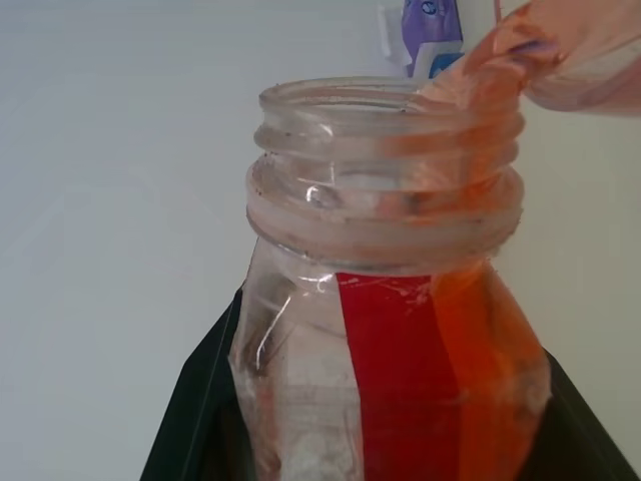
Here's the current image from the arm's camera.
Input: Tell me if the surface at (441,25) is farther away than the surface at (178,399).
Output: yes
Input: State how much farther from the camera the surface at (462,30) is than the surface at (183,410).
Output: around 18.6 inches
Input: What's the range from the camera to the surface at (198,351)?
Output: around 2.8 inches
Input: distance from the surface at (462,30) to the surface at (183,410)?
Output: around 23.9 inches
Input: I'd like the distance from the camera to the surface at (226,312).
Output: around 3.0 inches
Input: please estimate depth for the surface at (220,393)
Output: around 2.5 inches
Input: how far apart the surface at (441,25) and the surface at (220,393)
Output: around 23.6 inches
